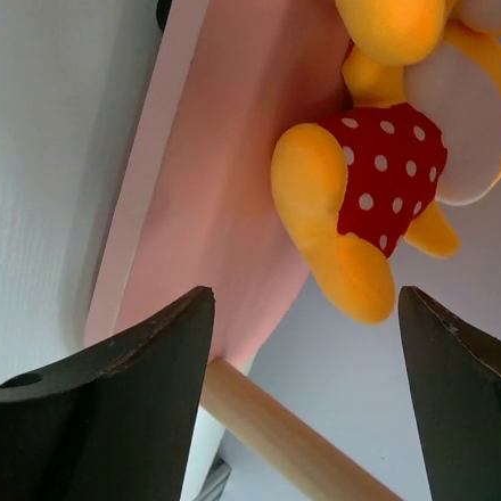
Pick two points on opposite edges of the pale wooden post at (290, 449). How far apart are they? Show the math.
Actual size: about 2.9 cm
Endpoints: (275, 469), (309, 426)
Size in the image = sqrt((309 - 275)^2 + (469 - 426)^2) = 55 px
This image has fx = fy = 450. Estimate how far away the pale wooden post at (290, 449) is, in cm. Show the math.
Distance from the camera = focal length * actual size / size in the image = 450 * 2.9 / 55 = 23.7 cm
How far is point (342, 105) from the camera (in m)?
0.241
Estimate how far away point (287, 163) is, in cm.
18.7
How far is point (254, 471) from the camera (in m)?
0.513
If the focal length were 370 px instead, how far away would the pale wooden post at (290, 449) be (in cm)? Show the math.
Distance from the camera = focal length * actual size / size in the image = 370 * 2.9 / 55 = 19.5 cm
